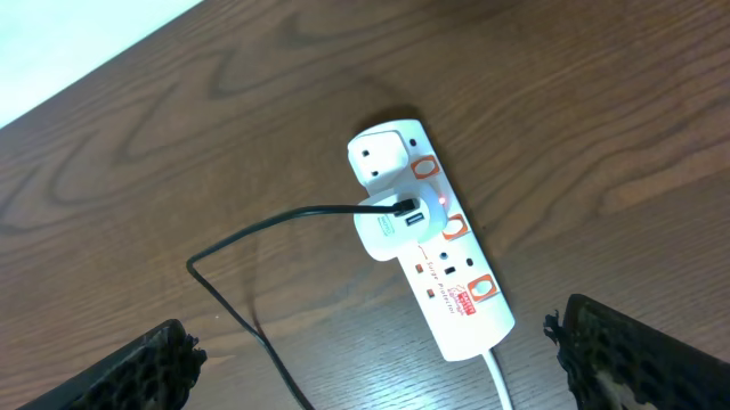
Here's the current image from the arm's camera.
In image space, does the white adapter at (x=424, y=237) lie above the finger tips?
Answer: Yes.
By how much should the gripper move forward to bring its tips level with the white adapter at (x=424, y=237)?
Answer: 17.2 centimetres from the fingertips.
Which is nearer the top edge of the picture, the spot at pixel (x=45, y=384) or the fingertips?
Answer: The fingertips are closer to the top edge than the spot at pixel (x=45, y=384).
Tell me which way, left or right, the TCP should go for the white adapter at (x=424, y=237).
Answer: Going by the photo, right.
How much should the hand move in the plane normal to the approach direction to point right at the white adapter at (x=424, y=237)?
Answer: It's 4.6 centimetres to the right and 6.8 centimetres down.
